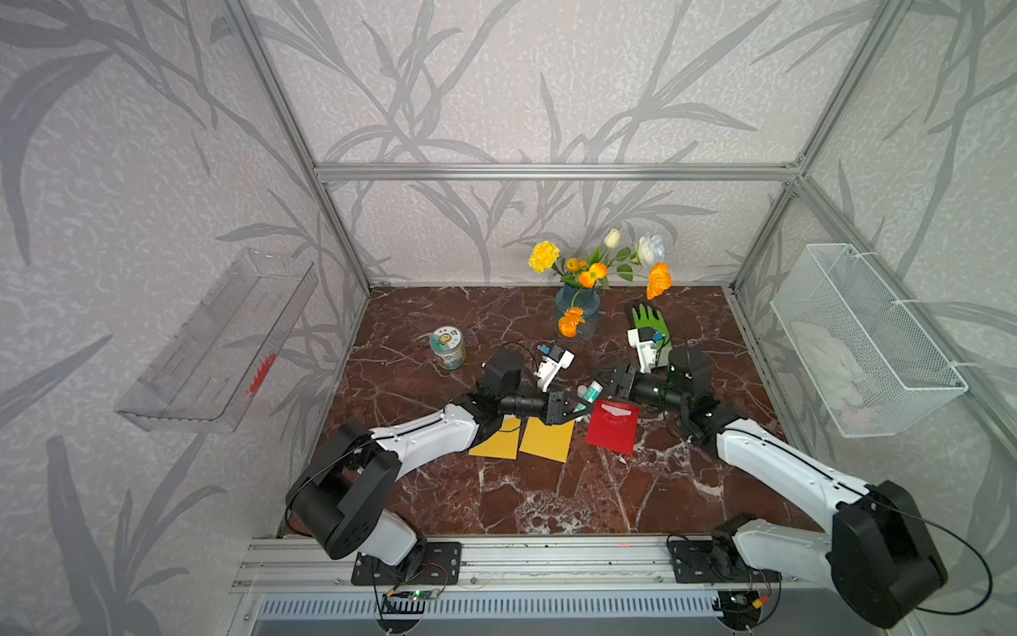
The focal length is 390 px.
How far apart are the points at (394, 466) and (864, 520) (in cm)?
51.4
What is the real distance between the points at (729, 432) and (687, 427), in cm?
6.5
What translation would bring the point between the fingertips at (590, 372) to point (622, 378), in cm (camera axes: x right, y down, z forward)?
4.5, -0.1, -8.5
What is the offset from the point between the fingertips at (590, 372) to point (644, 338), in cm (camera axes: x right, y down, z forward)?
9.8, -7.0, -4.1
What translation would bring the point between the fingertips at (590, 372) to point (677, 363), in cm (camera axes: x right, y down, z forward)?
12.0, -3.6, -15.4
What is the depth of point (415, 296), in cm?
121.2
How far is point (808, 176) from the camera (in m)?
0.953
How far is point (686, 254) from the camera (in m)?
1.199
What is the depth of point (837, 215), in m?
0.856
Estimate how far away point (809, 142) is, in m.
0.911
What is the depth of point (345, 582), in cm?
73.4
